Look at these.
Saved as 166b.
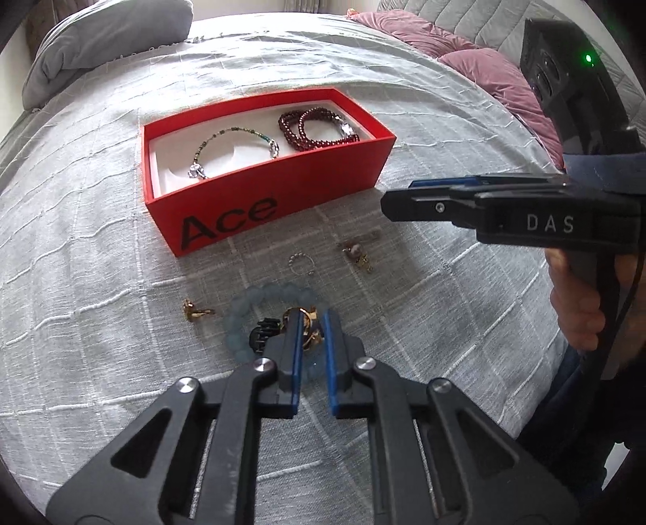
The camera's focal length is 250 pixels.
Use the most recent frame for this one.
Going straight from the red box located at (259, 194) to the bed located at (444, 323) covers sixteen centimetres.
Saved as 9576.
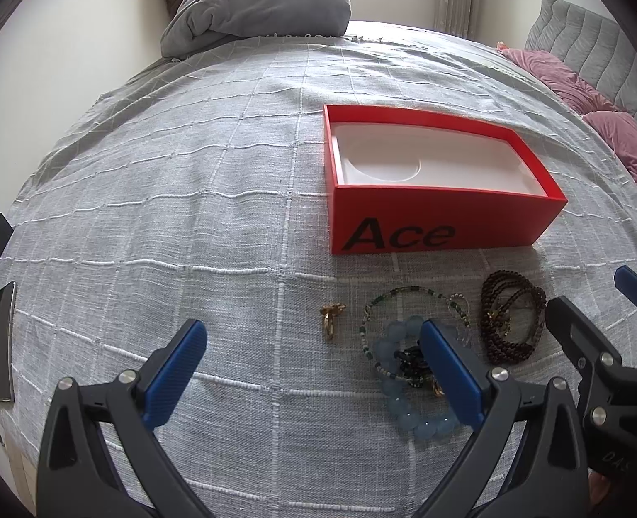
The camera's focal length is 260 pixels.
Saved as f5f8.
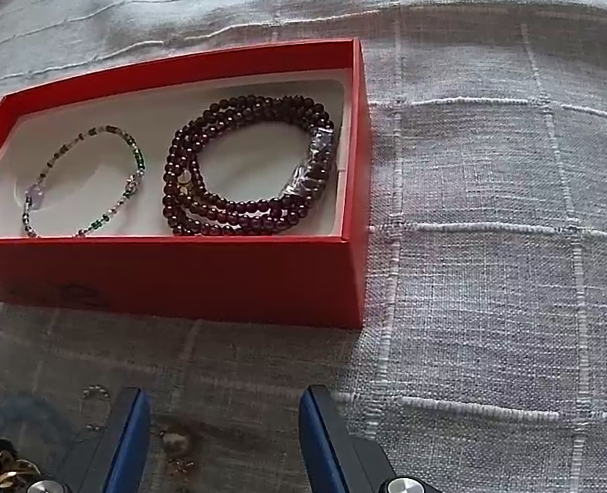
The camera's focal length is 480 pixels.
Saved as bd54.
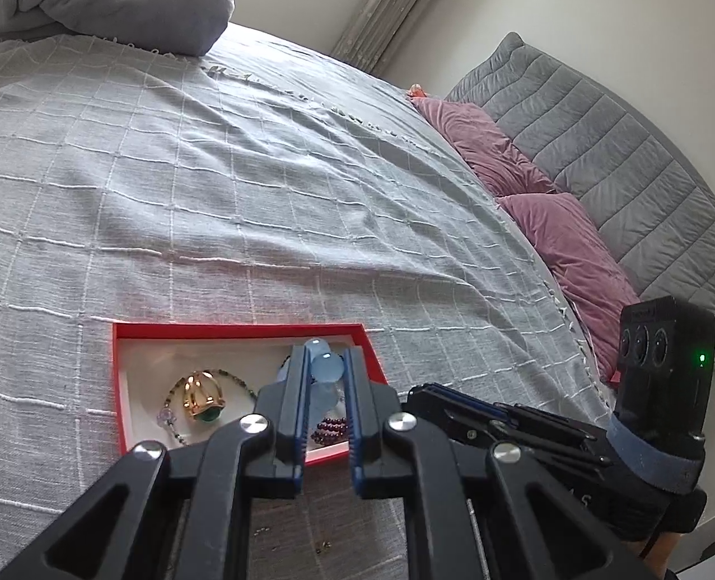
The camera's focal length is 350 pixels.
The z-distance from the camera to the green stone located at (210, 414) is seventeen centimetres.
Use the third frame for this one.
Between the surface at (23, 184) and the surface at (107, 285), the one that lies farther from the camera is the surface at (23, 184).
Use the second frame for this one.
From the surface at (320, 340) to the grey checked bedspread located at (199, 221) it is thirteen centimetres.
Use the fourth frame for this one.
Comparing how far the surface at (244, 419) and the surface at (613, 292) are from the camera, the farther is the surface at (613, 292).
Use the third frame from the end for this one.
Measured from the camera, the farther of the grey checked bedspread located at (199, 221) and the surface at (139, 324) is the grey checked bedspread located at (199, 221).
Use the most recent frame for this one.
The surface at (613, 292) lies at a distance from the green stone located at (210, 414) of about ninety-seven centimetres.
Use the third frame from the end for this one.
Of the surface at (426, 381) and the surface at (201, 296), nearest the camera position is the surface at (426, 381).
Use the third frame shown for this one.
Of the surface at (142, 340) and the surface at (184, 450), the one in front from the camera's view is the surface at (184, 450).
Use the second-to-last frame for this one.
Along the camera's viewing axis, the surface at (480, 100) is twenty-one centimetres out.
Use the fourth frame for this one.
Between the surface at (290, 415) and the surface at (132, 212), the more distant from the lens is the surface at (132, 212).
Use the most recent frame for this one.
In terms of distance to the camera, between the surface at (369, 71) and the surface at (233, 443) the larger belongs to the surface at (369, 71).
